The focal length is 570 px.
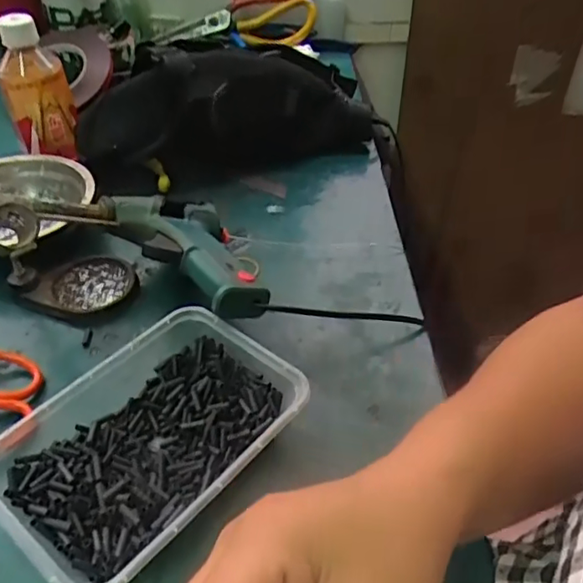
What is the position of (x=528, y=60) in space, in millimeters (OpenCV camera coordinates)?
(282, -274, 681)

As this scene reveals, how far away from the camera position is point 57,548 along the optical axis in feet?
0.949

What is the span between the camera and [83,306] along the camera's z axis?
0.431m

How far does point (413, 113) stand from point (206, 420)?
62.8 cm

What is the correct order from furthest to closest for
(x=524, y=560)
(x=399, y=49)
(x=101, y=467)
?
(x=399, y=49), (x=101, y=467), (x=524, y=560)

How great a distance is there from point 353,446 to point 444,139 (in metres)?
0.709

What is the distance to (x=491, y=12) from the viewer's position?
58.2 centimetres

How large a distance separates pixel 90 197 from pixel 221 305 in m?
0.187

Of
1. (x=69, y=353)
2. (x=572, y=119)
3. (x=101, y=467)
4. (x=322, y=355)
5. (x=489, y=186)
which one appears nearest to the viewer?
(x=101, y=467)

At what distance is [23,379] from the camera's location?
39.6 centimetres

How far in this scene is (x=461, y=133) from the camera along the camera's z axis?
931mm

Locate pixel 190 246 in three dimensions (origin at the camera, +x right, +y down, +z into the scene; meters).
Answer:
(-0.072, -0.032, 0.408)

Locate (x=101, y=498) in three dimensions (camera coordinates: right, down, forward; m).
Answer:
(-0.101, 0.111, 0.306)

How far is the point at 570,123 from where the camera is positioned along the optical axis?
2.616 feet

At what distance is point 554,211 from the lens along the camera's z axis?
959 millimetres

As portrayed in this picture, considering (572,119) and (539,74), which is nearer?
(539,74)

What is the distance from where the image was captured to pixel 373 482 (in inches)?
8.36

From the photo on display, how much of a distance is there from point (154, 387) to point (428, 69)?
524 millimetres

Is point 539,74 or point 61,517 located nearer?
point 61,517

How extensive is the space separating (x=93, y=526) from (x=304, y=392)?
5.19 inches

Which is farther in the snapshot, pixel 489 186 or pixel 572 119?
pixel 489 186

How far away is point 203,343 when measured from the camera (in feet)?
1.223

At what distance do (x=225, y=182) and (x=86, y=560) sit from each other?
34.5 centimetres
